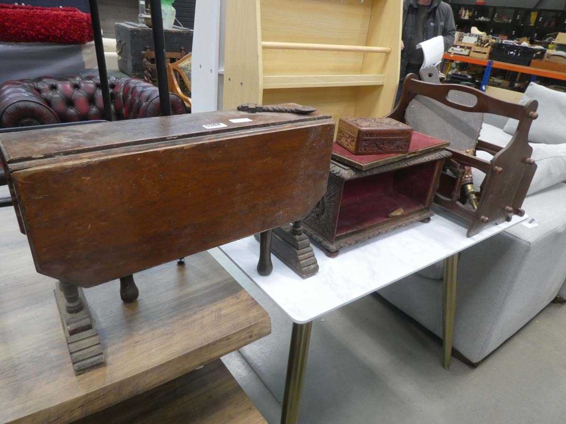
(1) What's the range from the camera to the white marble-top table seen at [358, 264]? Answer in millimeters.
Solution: Close to 1510 millimeters.
